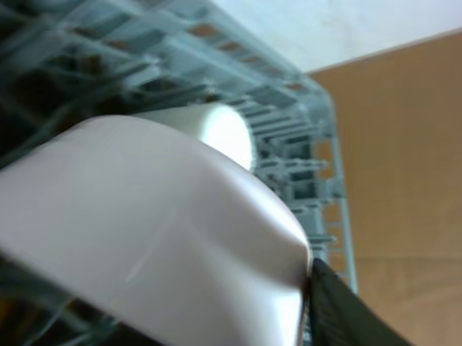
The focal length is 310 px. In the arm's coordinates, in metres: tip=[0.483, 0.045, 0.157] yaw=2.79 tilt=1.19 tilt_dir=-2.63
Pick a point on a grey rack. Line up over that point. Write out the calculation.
Grey rack: at (57, 62)
Where the gripper would land: (10, 284)
Error right in the image ≈ -0.010 m (measured parallel to the ground, though from here the point appears right of the landing spot)
Error up in the image ≈ 0.139 m
Image right, in the arm's axes = (cos(yaw), sin(yaw)) = (cos(2.79), sin(2.79)) = (-0.939, 0.344)
Image up, in the arm's axes = (-sin(yaw), cos(yaw)) = (-0.344, -0.939)
Move = error right × image right + error up × image up = -0.010 × (-0.939, 0.344) + 0.139 × (-0.344, -0.939) = (-0.038, -0.134) m
New position = tip + move = (0.483, 0.045) + (-0.038, -0.134) = (0.445, -0.089) m
Distance to move = √((-0.038)² + (-0.134)²) = 0.139 m
Lined up already (within 0.02 m)? 0.139 ≥ 0.02, so no
